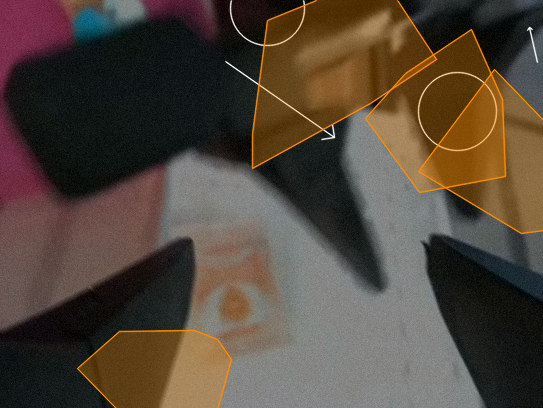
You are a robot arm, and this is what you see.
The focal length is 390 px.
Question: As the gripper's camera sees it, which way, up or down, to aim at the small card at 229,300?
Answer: down

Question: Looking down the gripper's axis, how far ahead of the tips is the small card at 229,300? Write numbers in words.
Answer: one hundred twenty-six millimetres

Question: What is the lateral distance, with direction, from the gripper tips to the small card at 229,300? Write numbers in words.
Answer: forty-eight millimetres left

